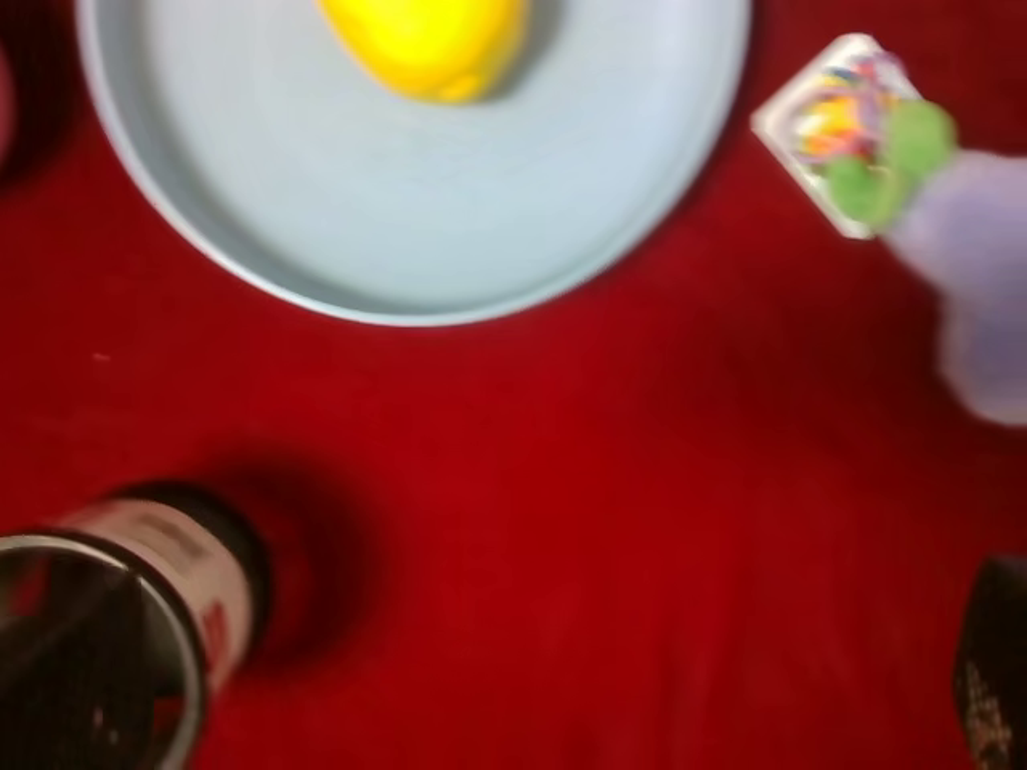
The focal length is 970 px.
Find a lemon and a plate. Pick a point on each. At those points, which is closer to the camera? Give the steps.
Lemon: at (443, 52), depth: about 30.3 cm
Plate: at (369, 204), depth: about 35.8 cm
Comparison: 30.3 < 35.8
Closer: lemon
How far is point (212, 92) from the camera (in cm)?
34.8
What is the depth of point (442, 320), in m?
0.344
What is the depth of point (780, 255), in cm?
36.7
